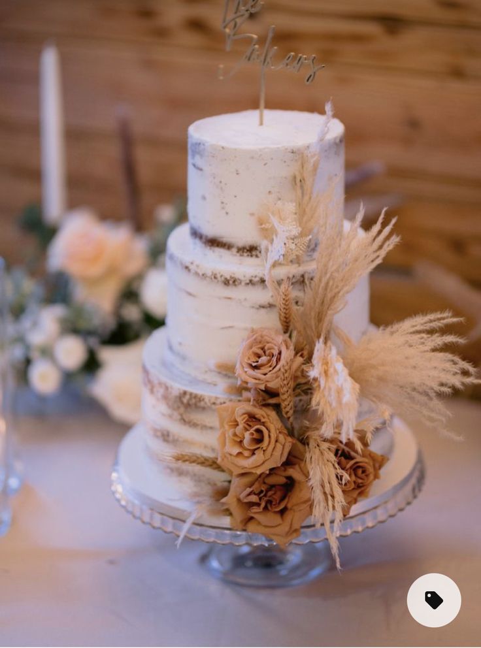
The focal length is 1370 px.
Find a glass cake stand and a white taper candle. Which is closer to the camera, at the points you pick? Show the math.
Glass cake stand: at (255, 547), depth ≈ 134.5 cm
White taper candle: at (51, 136), depth ≈ 166.2 cm
Compare the depths: 134.5 < 166.2
Closer: glass cake stand
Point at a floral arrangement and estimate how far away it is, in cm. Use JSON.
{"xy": [89, 305], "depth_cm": 161.3}
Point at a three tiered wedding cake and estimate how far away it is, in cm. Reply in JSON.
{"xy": [279, 343], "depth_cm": 116.7}
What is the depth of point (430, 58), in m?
1.664
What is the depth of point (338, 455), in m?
1.183
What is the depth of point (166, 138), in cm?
186.0
